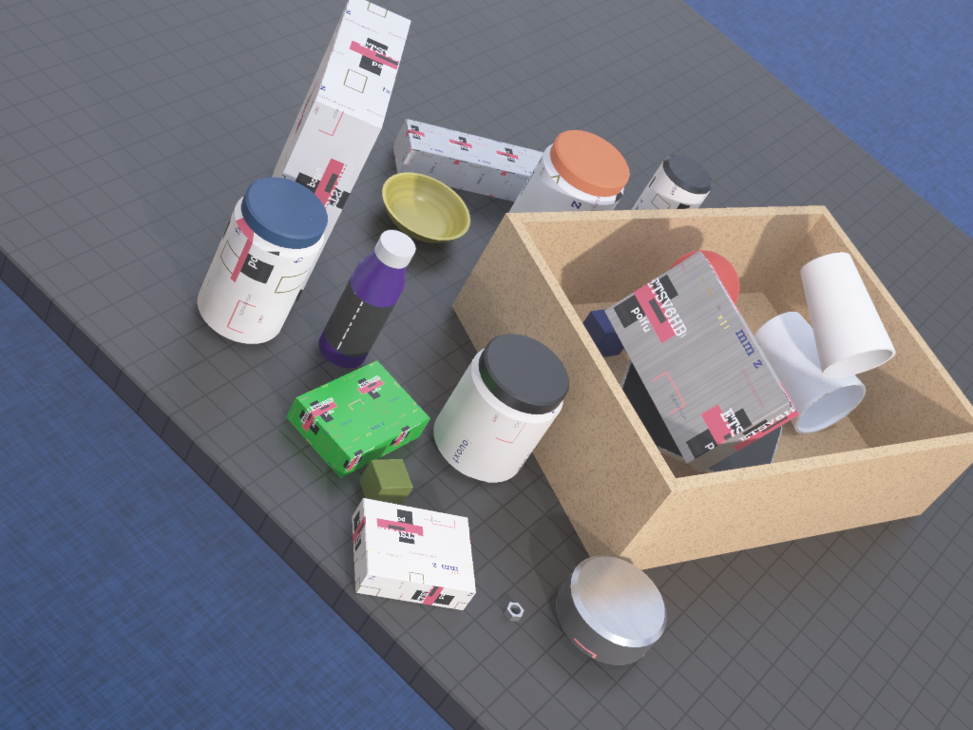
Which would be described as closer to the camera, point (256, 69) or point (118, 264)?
point (118, 264)

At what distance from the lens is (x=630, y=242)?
57.70 inches

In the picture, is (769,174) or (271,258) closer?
(271,258)

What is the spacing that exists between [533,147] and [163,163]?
428 mm

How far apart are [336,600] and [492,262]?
0.352m

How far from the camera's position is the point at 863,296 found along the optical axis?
1446 millimetres

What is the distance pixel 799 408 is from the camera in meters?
1.484

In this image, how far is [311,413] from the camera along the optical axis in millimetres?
1241

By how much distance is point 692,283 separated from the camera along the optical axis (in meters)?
1.351

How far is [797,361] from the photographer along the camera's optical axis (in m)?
1.497

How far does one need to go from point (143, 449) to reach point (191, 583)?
23.9 centimetres

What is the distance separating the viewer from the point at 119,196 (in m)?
1.352

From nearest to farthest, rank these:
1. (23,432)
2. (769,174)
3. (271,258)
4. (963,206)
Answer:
(271,258) < (769,174) < (23,432) < (963,206)

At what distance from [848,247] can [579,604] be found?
53.8 centimetres

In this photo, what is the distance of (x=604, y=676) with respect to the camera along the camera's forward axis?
1.223m

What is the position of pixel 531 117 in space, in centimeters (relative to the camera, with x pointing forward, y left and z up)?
(169.9, -4.9, 26.7)

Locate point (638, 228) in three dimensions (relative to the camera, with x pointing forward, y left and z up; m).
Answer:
(1.452, -0.140, 0.126)

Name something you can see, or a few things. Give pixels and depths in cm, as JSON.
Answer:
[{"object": "can", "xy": [611, 610], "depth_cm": 122.3}, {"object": "box", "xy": [412, 554], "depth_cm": 118.9}]
